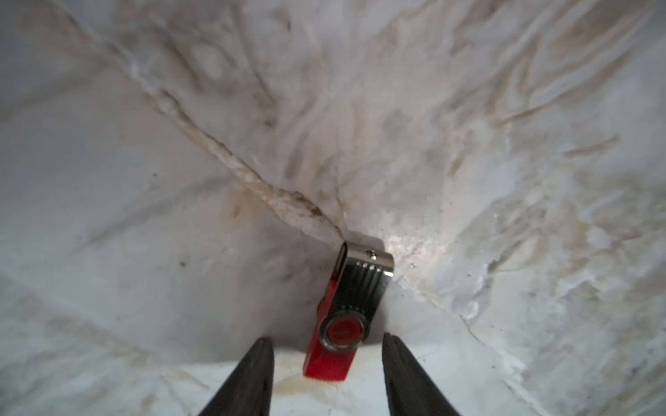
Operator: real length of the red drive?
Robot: 55 mm end to end.
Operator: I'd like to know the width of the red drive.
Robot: My estimate is 19 mm.
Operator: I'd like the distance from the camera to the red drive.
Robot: About 79 mm from the camera.
